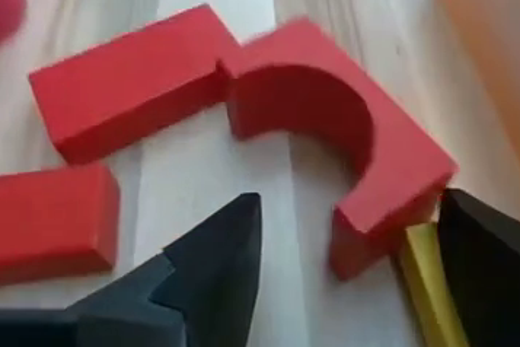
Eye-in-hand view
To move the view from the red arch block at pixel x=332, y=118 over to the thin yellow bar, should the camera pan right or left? right
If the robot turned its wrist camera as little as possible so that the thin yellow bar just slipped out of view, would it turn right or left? left
